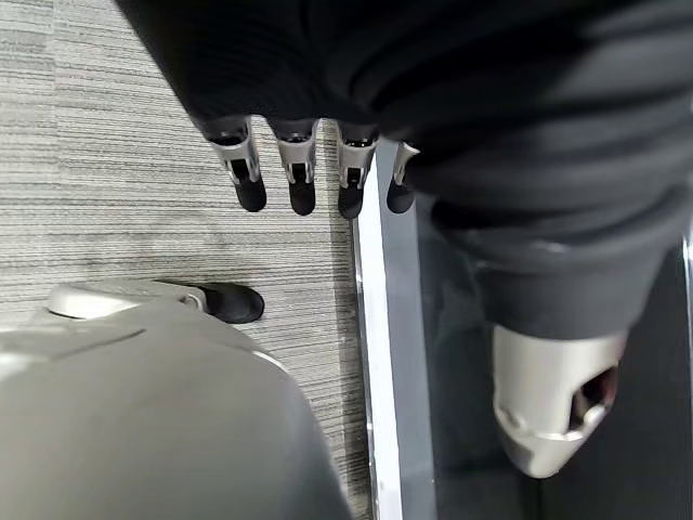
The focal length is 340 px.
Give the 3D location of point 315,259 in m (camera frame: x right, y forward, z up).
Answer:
(-0.073, 0.635, 0.038)

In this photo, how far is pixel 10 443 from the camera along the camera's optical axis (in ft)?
0.32

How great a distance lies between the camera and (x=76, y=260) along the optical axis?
525mm

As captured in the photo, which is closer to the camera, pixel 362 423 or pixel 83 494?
pixel 83 494

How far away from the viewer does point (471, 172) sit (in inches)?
1.99

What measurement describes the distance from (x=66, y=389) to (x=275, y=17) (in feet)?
0.44

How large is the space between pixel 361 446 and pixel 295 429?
1.957ft

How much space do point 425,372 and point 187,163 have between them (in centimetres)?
51.9

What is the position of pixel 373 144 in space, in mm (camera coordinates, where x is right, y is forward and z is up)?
(8, 141, 56)

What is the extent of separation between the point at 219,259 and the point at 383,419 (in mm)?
376

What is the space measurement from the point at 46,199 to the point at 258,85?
2.090ft

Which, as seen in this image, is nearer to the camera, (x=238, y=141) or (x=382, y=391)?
(x=238, y=141)

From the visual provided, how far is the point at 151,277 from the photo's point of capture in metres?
0.56

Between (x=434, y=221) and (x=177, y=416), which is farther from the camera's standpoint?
(x=177, y=416)

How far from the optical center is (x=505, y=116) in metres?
0.04

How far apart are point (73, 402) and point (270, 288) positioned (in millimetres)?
499

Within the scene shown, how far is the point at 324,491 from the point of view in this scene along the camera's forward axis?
10.5 cm

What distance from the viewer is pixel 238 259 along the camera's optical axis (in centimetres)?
59.4

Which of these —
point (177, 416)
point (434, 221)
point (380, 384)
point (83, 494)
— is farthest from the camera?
point (380, 384)

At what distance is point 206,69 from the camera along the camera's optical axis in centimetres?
7.0

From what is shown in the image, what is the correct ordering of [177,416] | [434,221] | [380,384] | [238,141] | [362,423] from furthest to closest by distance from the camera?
[362,423], [380,384], [238,141], [177,416], [434,221]

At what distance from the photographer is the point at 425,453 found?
0.52 meters

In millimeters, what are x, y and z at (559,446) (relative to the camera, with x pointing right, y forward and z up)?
(36, 59, -29)
